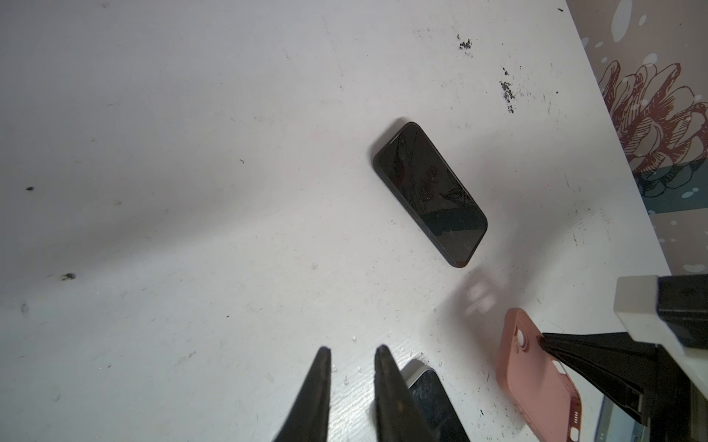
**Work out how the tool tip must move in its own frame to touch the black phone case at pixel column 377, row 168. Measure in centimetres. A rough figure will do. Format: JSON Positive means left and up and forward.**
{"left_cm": -3, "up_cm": 2, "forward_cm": 18}

